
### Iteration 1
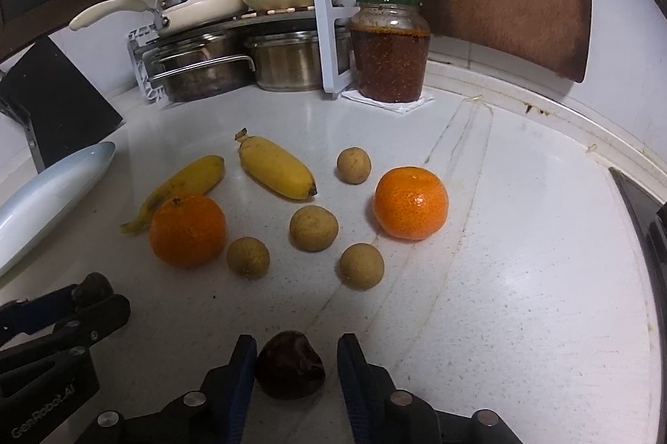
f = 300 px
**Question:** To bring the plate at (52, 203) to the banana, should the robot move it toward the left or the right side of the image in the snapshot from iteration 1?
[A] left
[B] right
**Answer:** B

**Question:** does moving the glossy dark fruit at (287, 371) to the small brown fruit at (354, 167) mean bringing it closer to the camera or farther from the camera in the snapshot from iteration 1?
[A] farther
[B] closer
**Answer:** A


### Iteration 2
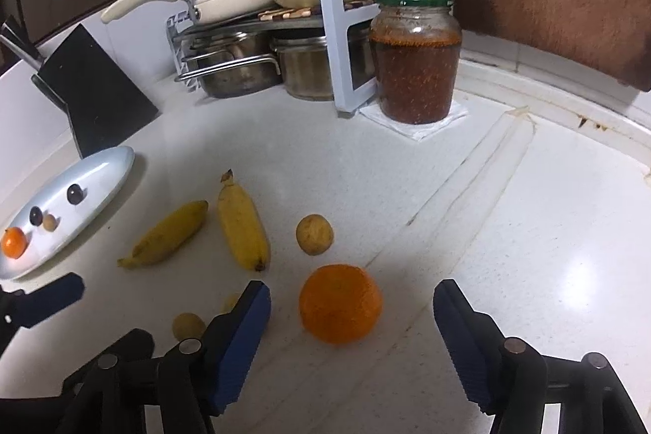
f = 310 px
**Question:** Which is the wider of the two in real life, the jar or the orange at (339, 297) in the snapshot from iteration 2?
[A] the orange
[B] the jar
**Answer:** B

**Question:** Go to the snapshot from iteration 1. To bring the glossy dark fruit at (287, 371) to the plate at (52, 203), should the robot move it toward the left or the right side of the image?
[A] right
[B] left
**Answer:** B

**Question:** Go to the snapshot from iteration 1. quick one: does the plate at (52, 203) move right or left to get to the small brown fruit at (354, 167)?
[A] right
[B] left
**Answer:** A

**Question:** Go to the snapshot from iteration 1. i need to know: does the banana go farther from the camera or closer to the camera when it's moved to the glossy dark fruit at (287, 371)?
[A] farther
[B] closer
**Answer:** B

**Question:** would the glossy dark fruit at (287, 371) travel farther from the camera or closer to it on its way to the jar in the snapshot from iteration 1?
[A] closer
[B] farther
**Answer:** B

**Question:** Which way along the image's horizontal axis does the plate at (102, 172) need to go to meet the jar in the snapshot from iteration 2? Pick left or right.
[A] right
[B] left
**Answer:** A

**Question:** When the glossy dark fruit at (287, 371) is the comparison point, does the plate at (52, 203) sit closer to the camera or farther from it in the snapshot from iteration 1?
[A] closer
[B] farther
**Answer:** B

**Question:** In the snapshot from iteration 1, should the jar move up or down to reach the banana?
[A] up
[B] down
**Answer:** B

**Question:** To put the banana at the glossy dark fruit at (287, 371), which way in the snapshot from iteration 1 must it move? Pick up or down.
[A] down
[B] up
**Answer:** A

